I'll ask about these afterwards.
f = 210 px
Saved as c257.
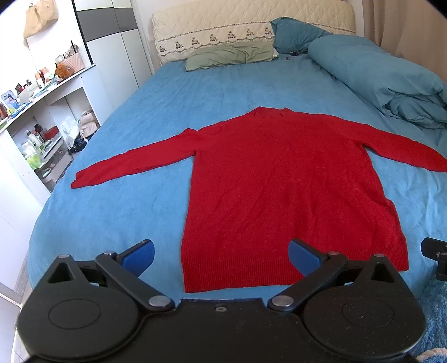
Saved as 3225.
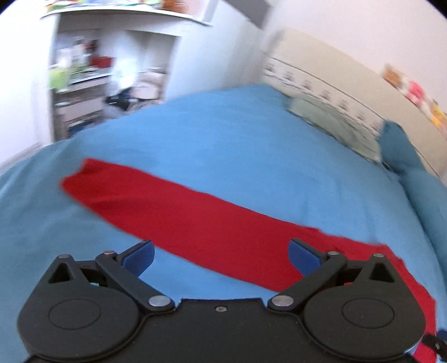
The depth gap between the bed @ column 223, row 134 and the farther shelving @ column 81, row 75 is 4.9in.
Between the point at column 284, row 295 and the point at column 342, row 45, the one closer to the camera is the point at column 284, row 295.
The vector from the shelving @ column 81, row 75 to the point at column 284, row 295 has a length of 40.6in.
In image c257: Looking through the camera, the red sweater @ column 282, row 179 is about 16.3in away.
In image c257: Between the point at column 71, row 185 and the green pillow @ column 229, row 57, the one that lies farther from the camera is the green pillow @ column 229, row 57.
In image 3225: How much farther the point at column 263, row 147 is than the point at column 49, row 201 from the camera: 13.4in.
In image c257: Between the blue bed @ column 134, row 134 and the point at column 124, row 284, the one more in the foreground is the point at column 124, row 284.
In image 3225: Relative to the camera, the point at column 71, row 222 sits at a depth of 8.1in.
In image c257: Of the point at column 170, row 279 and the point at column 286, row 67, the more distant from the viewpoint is the point at column 286, row 67.
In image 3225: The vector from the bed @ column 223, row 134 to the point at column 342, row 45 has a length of 57.0in.
